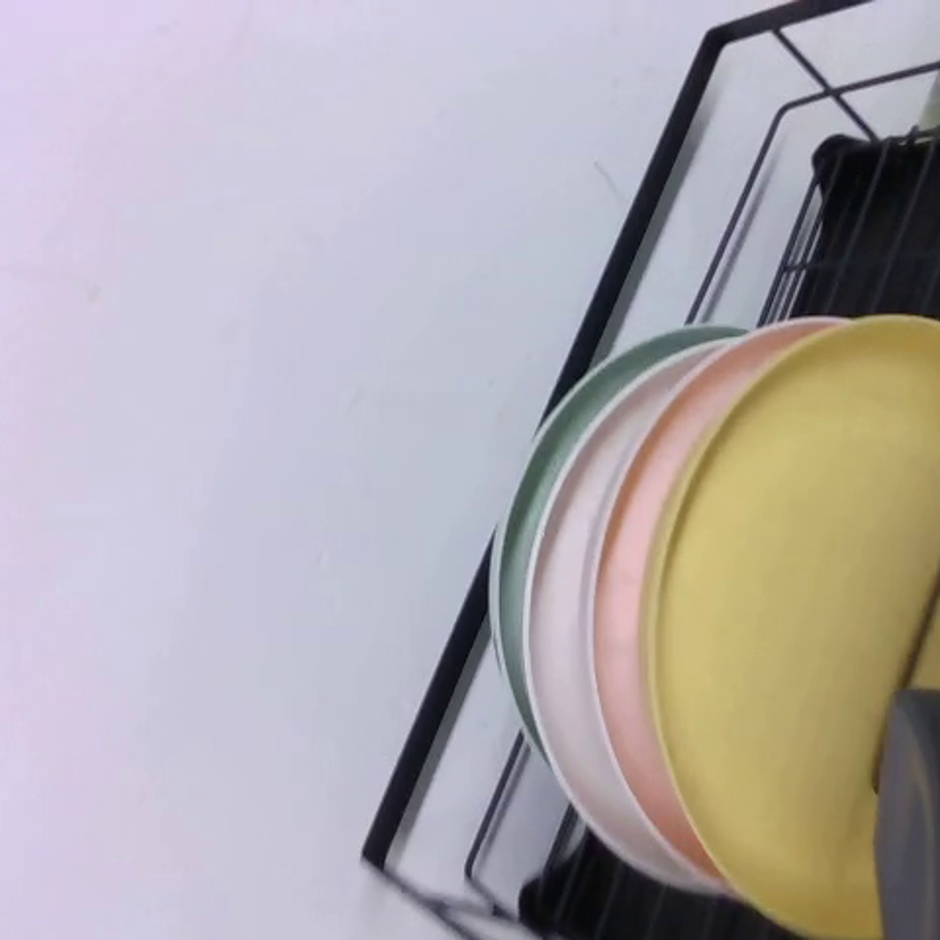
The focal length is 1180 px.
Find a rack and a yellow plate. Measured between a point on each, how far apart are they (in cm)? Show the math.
Rack: at (939, 220), depth ≈ 54.8 cm
Yellow plate: at (813, 517), depth ≈ 38.3 cm
Offset across the image ≈ 16.0 cm
Depth offset = 54.8 − 38.3 = 16.5 cm
Distance = √(offset across the image² + depth offset²) = √(16.0² + 16.5²) = 23.0 cm
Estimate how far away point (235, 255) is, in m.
0.48
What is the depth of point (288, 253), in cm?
48.5
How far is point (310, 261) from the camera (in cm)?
49.0
